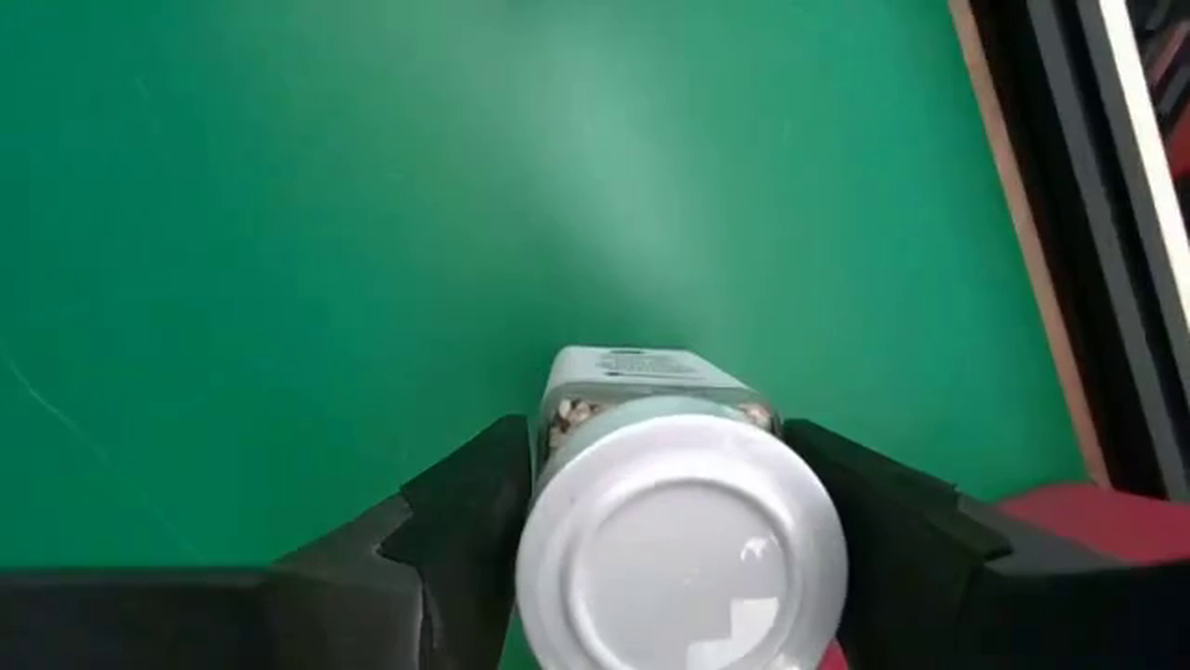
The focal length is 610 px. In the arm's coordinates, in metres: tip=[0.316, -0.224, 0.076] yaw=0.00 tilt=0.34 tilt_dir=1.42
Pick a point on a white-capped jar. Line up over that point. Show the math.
White-capped jar: at (683, 555)
Where the gripper would land: (662, 441)
Gap right in the picture ≈ -0.002 m
Gap up in the picture ≈ -0.007 m
Picture right, in the arm's axes = (cos(yaw), sin(yaw)) = (cos(0.00), sin(0.00)) = (1.000, 0.000)
Picture up, in the arm's axes = (-sin(yaw), cos(yaw)) = (0.000, 1.000)
Move = gap right · picture right + gap up · picture up = -0.002 · (1.000, 0.000) + (-0.007) · (0.000, 1.000) = (-0.002, -0.007) m
New position = tip + move = (0.316, -0.224) + (-0.002, -0.007) = (0.314, -0.231) m
Length of the move = √((-0.002)² + (-0.007)²) = 0.007 m
Already lined up (within 0.02 m)? 0.007 < 0.02, so yes
